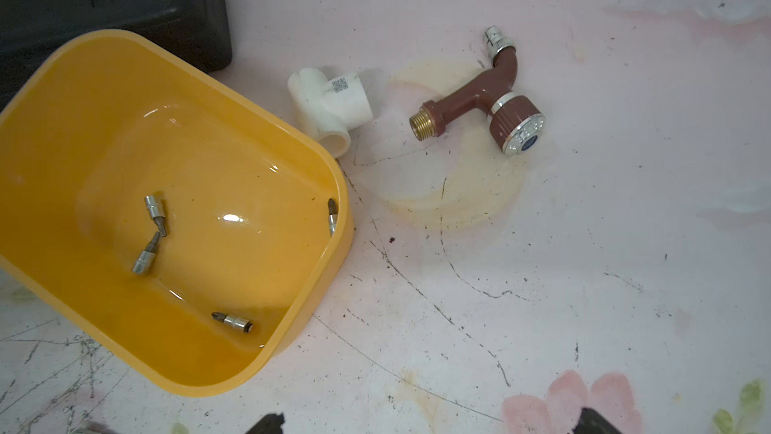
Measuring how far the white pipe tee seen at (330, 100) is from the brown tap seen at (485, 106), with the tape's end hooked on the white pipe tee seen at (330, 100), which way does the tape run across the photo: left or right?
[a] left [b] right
b
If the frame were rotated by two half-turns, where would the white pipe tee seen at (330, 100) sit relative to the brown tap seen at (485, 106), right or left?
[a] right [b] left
b
